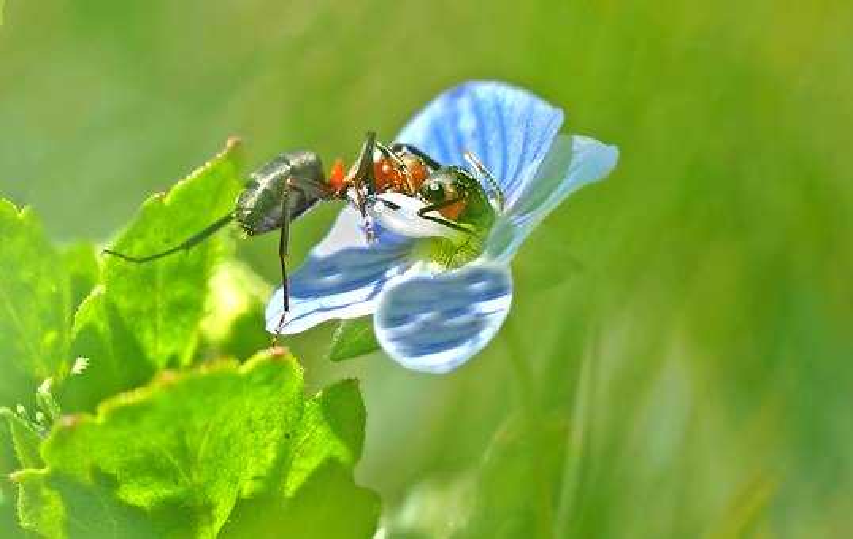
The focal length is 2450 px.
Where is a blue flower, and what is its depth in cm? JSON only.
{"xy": [470, 289], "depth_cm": 6.1}
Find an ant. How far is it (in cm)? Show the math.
Position in the image: (354, 186)
Edge pixels: (107, 249), (490, 176)
Size in the image = √((490 - 107)² + (249 - 176)²) = 390 px
Real size ≈ 1.1 cm
Distance from the camera = focal length × real size / size in the image = 2450 × 1.1 / 390 = 6.9 cm
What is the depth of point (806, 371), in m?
0.077
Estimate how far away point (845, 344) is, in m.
0.079
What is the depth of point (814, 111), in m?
0.085
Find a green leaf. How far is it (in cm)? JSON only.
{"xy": [154, 289], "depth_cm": 6.1}
